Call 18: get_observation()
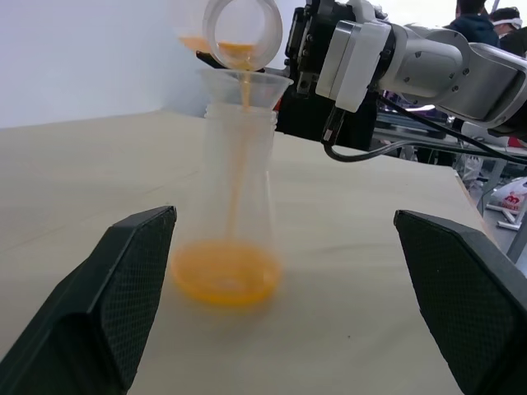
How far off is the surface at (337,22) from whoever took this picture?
20.0 cm, roughly.
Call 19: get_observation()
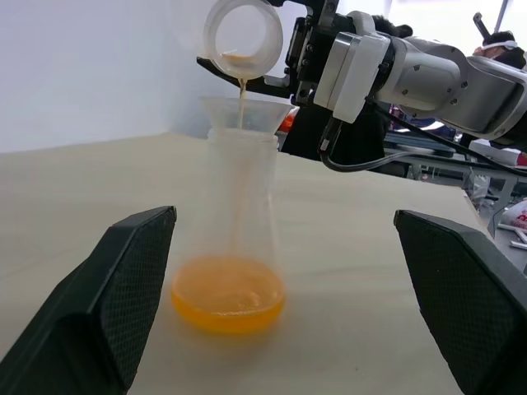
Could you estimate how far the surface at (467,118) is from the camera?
About 25.4 cm.
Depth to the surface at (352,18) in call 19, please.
Around 20.6 cm.
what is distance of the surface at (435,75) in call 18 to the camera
The camera is 23.6 cm from the surface at (435,75) in call 18.
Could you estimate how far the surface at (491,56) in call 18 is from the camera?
Depth: 23.8 cm.
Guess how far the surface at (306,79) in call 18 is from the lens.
Roughly 21.8 cm.
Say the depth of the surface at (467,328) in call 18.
The surface at (467,328) in call 18 sits about 6.7 cm away.
